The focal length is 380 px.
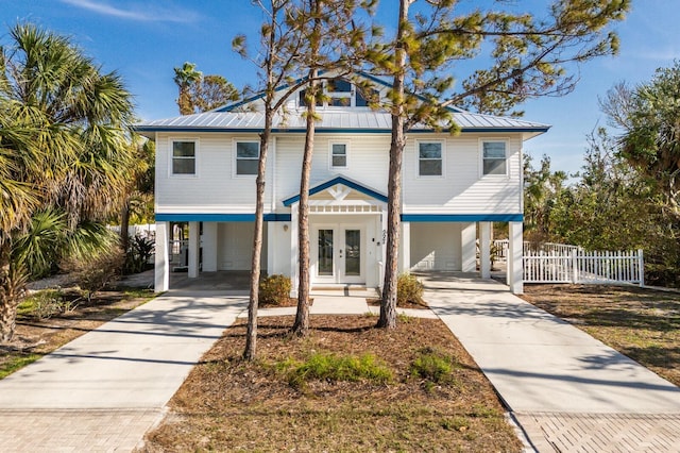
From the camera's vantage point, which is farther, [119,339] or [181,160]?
[181,160]

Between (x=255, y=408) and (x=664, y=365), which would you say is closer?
(x=255, y=408)

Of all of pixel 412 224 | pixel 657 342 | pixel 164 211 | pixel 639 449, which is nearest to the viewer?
pixel 639 449

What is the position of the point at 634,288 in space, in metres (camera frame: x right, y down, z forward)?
(10.11, 2.13, 13.12)

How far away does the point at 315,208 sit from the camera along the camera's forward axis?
12891 mm

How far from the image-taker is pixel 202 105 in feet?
104

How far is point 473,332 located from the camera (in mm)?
8281

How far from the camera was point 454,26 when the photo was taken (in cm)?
808

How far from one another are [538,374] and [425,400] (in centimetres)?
215

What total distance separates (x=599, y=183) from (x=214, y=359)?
21.9 metres

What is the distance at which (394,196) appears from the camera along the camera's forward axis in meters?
8.38

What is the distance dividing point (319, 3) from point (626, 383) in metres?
7.64

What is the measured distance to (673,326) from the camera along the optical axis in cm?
858

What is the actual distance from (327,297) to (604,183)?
17.1 metres

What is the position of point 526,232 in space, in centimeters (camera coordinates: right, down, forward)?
(1132, 35, 2323)

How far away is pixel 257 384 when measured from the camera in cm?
564

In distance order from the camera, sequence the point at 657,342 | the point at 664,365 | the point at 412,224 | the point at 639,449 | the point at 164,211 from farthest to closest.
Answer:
the point at 412,224 > the point at 164,211 > the point at 657,342 > the point at 664,365 > the point at 639,449

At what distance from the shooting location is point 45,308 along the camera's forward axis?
9.20 meters

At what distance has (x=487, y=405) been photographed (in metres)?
5.02

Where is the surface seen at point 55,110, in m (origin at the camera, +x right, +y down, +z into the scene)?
(-5.58, -2.28, 7.52)

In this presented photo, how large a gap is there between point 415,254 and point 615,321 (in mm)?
9358

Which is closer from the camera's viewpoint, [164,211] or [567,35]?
[567,35]

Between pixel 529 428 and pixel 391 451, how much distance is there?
1739mm
